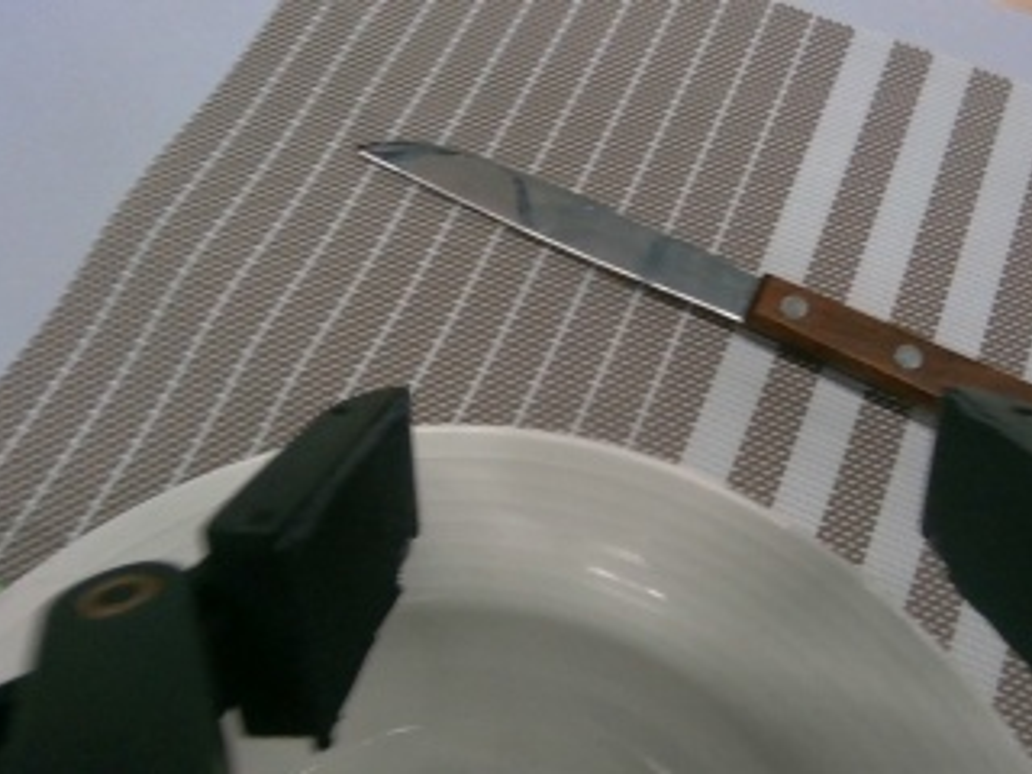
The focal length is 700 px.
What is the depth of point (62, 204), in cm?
17.6
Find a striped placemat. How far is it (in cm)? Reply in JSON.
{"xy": [1017, 220], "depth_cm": 17.8}
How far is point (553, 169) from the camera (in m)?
0.180
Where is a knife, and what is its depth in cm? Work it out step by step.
Location: (875, 349)
Endpoints: (760, 335), (783, 281)
Size in pixels = sqrt((783 - 760)^2 + (335 - 281)^2) = 59 px
Actual size ≈ 1.3 cm
Depth = focal length * actual size / size in pixels = 700 * 1.3 / 59 = 15.4 cm
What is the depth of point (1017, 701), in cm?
14.4
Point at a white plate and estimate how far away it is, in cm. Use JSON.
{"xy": [627, 633], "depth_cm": 12.2}
